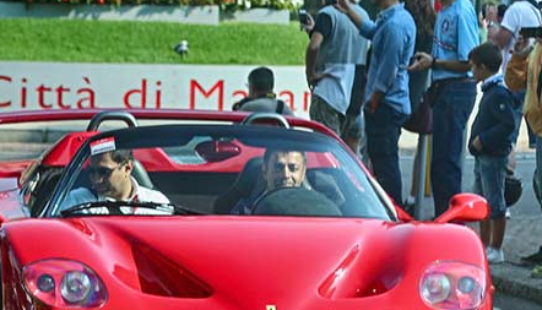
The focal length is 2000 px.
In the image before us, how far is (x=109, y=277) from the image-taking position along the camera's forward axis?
7.04 m

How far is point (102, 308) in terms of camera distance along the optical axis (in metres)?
6.93

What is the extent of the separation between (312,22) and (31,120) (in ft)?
18.6

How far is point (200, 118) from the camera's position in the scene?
9475 mm

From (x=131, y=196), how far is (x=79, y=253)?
97cm

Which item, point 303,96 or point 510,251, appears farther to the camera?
point 303,96

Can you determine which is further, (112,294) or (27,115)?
(27,115)

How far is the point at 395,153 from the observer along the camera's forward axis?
47.4ft

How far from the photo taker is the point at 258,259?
7.17 m

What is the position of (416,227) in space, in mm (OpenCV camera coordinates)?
(557, 277, 7664)

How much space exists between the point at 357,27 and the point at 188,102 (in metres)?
14.1

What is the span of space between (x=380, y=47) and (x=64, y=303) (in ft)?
24.3

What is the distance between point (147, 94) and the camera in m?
28.5

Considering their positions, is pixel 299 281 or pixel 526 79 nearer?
pixel 299 281

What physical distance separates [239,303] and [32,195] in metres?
1.84

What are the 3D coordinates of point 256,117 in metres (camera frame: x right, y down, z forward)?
(-0.06, -0.17, 9.03)

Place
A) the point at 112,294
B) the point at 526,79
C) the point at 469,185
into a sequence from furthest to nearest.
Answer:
the point at 469,185 → the point at 526,79 → the point at 112,294

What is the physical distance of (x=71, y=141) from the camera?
9.18 metres

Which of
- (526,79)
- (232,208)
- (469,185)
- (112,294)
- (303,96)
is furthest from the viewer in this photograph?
(303,96)

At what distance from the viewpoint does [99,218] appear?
301 inches

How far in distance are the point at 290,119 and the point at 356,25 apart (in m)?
5.73

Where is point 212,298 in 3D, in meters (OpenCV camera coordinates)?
(-0.20, 0.50, 6.96)

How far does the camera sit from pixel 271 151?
8.26m
